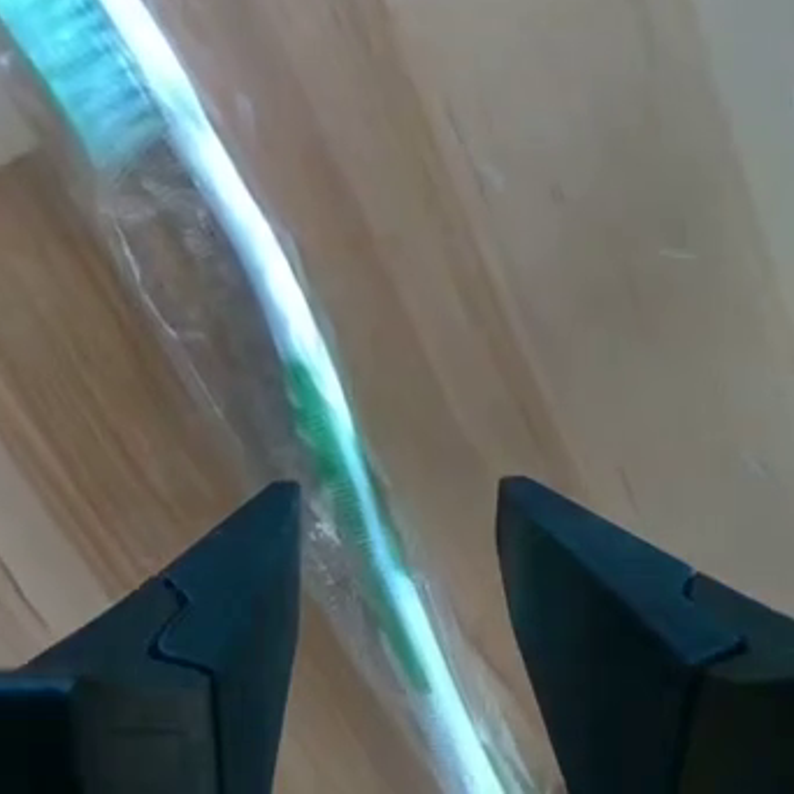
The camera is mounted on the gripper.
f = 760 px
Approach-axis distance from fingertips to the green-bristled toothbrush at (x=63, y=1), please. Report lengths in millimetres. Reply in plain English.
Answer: The fingertips would draw level with the green-bristled toothbrush at (x=63, y=1) after a forward move of 12 mm.
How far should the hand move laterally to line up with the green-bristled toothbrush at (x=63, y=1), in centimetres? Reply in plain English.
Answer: The TCP must translate sideways to align with the green-bristled toothbrush at (x=63, y=1), by 4.6 cm to the left.
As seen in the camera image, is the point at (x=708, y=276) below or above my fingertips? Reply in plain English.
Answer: The point at (x=708, y=276) appears above the fingertips in the camera image.
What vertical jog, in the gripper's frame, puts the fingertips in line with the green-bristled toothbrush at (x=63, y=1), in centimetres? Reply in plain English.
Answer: The up/down move of the end effector in its own frame that lines it up with the green-bristled toothbrush at (x=63, y=1) is 6.7 cm up.
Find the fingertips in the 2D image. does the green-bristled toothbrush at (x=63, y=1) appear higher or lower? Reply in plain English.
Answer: In the 2D image, the green-bristled toothbrush at (x=63, y=1) appears higher than the fingertips.
